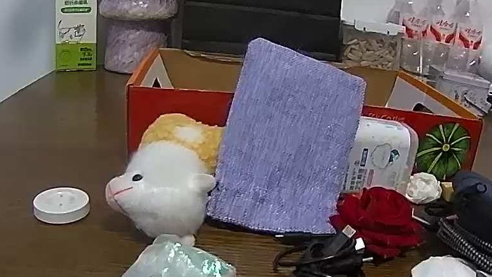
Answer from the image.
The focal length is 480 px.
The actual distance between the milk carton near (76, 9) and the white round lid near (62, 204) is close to 55.0 cm.
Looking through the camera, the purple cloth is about 34.1 cm away.
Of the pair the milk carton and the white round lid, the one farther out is the milk carton.
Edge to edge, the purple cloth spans 9.6 cm.
